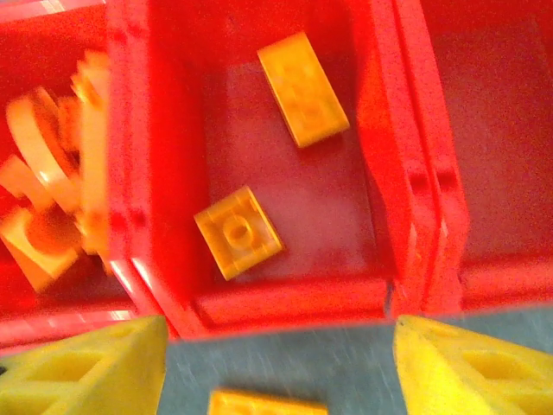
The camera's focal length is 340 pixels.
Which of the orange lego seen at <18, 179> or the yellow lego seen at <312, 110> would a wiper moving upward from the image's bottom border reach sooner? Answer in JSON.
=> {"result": "the orange lego"}
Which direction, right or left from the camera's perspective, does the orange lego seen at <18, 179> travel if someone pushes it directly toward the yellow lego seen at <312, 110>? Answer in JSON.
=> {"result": "right"}
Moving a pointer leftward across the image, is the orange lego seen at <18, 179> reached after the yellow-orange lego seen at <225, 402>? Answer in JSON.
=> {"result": "yes"}
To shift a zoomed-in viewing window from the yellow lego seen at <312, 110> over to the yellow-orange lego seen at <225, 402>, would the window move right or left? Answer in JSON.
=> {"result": "left"}
